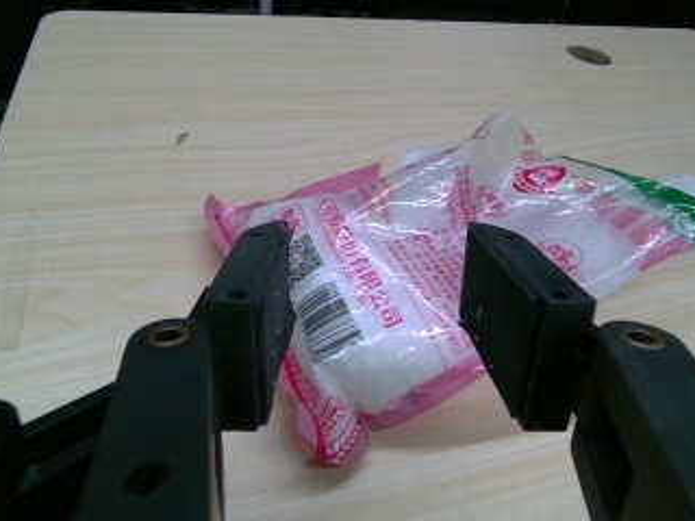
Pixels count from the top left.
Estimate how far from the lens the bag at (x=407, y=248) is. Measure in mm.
207 mm
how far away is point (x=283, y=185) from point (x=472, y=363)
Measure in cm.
16.9 cm
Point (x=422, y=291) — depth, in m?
0.194 m
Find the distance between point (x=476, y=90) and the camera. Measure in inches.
16.9 in
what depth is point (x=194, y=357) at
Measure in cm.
6.6 cm
